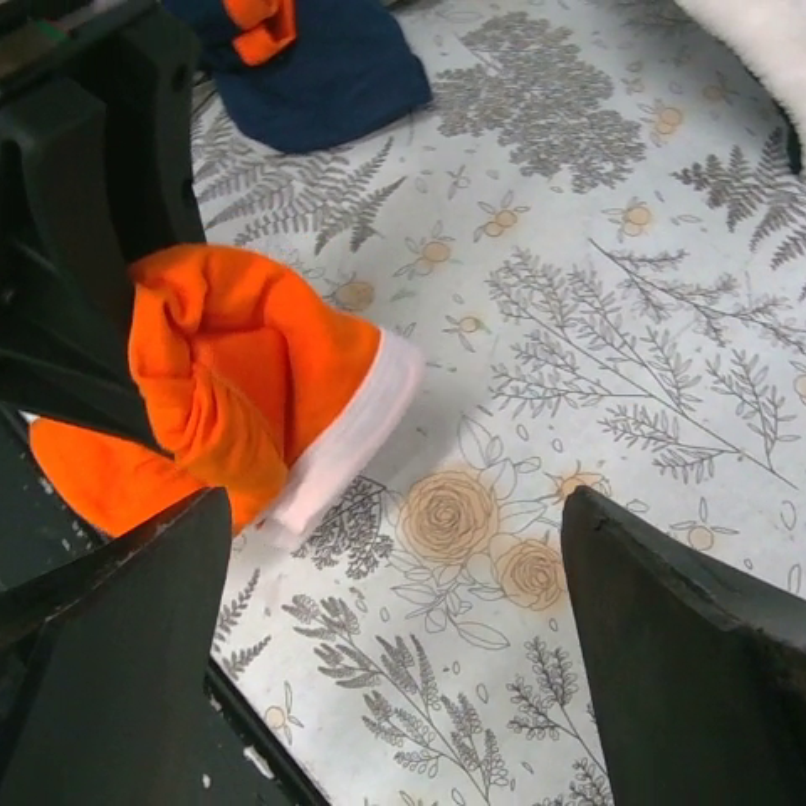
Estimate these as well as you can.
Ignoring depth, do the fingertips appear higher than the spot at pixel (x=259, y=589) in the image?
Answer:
yes
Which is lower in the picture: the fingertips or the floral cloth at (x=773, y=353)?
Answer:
the fingertips
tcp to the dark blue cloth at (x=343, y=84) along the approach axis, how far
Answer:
about 29 centimeters
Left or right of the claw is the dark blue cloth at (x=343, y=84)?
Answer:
left
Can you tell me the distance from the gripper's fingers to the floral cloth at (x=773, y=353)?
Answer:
about 22 centimeters
